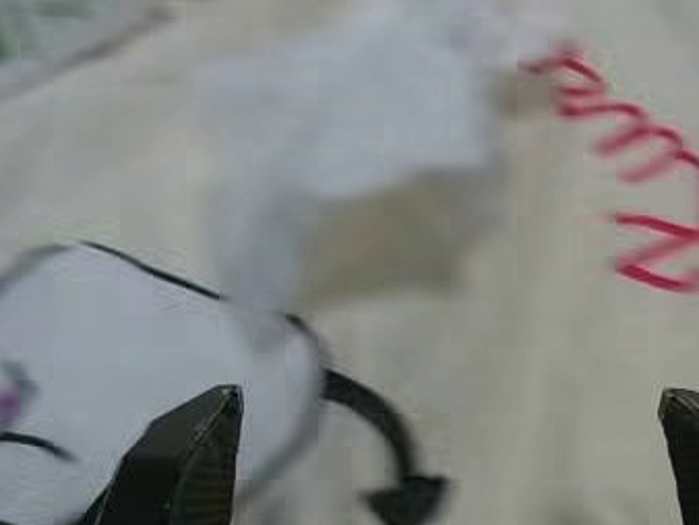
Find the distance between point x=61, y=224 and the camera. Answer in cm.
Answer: In this image, the depth of point x=61, y=224 is roughly 20.7 cm.
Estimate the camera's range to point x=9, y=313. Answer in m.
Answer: Point x=9, y=313 appears at a camera distance of 0.193 m.
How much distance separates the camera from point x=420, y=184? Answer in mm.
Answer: Looking through the camera, point x=420, y=184 is about 162 mm away.
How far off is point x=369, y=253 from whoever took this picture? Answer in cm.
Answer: Seen from the camera, point x=369, y=253 lies at a depth of 18.1 cm.
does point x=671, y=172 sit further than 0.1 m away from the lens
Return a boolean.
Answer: True
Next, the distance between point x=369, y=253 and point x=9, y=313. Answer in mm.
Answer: From point x=369, y=253 to point x=9, y=313 it is 84 mm.
